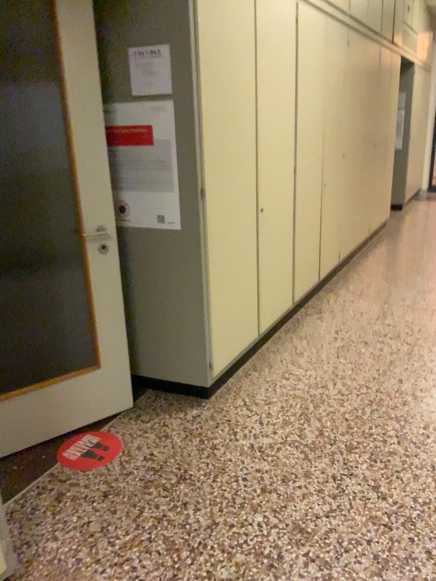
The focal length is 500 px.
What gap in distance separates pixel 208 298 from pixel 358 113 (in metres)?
3.20

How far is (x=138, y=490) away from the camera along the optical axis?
6.79 ft

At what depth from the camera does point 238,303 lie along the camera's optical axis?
2.92 m

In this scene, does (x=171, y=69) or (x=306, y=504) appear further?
(x=171, y=69)

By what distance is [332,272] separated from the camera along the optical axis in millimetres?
4753

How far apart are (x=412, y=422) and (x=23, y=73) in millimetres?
2547

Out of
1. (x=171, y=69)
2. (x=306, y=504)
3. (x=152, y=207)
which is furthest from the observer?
(x=152, y=207)

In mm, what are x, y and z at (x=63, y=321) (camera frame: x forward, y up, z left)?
(2872, -180, 889)

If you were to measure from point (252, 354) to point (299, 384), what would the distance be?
0.44 m

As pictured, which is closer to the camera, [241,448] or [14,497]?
[14,497]

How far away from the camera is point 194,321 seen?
2.58 metres

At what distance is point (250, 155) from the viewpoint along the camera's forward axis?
279cm

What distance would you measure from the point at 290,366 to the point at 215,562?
147 cm

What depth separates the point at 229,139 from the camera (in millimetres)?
2554

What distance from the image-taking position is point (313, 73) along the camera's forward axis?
11.8 ft

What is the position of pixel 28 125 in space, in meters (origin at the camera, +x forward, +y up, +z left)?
(2.51, 0.83, 0.96)

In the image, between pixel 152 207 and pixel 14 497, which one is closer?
pixel 14 497

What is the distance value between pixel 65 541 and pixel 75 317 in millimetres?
1311

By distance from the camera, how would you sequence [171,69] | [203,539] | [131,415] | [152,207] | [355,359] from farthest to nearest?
1. [355,359]
2. [131,415]
3. [152,207]
4. [171,69]
5. [203,539]

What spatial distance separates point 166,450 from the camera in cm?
232

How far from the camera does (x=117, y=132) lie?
2.39 m

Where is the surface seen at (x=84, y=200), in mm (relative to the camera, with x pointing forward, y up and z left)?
(2243, 406, 601)

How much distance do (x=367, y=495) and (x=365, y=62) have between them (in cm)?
420
